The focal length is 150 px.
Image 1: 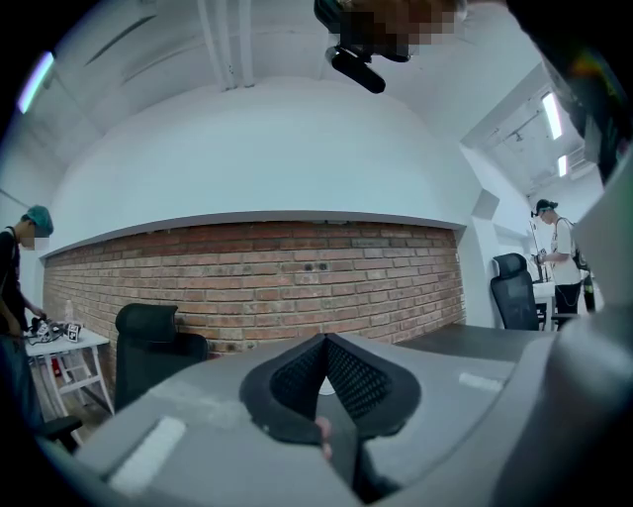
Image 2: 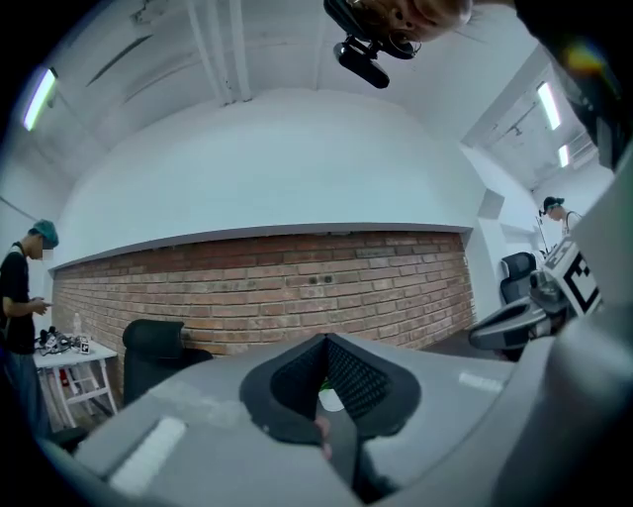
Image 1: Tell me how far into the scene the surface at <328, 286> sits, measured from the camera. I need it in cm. 68.5 cm.
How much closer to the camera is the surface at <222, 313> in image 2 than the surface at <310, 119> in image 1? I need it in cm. 14.7 cm.
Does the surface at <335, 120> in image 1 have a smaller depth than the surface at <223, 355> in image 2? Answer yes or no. No.
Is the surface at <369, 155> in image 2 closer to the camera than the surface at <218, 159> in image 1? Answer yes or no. No.
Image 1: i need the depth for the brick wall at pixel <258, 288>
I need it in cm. 63.4 cm.
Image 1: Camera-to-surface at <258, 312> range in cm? 61.2 cm.
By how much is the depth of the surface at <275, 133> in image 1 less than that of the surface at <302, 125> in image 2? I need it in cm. 11.7 cm.
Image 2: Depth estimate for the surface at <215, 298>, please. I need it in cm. 60.4 cm.
